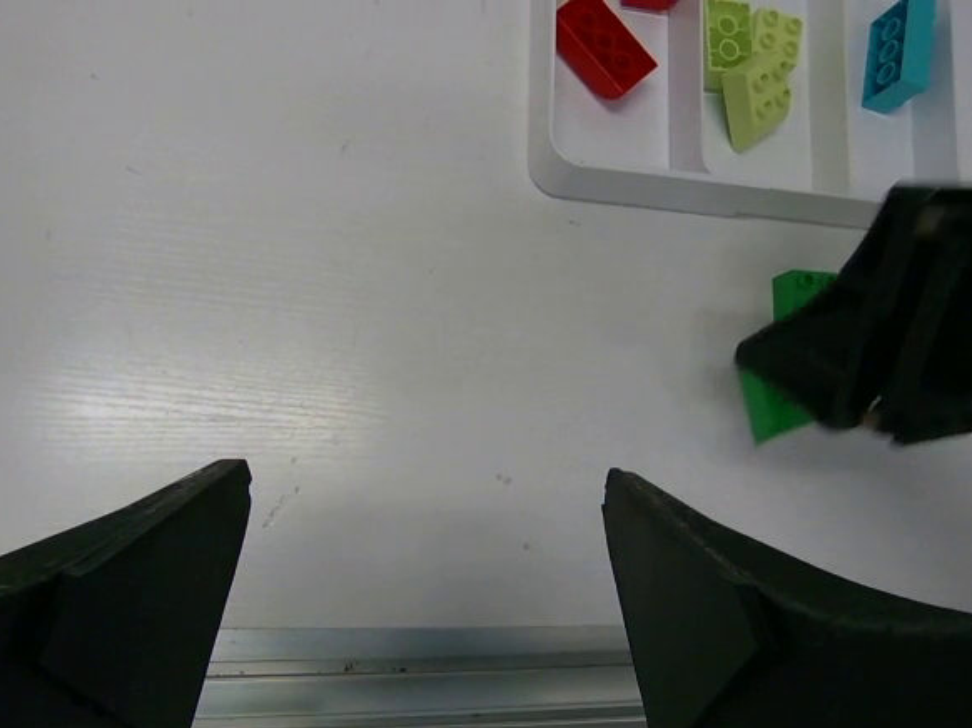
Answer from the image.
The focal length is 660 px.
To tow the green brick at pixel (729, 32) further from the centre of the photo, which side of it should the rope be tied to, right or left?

right

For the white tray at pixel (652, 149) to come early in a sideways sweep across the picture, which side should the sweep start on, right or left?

right

